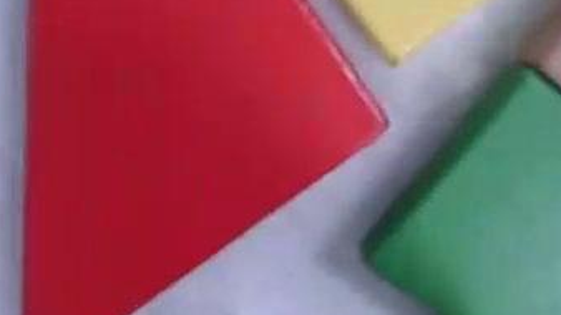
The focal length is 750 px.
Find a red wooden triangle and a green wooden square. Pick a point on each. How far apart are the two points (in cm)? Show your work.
Red wooden triangle: pixel (155, 113), depth ≈ 10.2 cm
Green wooden square: pixel (536, 218), depth ≈ 10.5 cm
Offset in the image plane ≈ 5.5 cm
Depth offset = 10.5 − 10.2 = 0.3 cm
Total distance = √(offset in the image plane² + depth offset²) = √(5.5² + 0.3²) = 5.5 cm
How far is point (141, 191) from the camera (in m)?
0.10
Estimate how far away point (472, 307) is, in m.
0.11
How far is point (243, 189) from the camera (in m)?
0.10
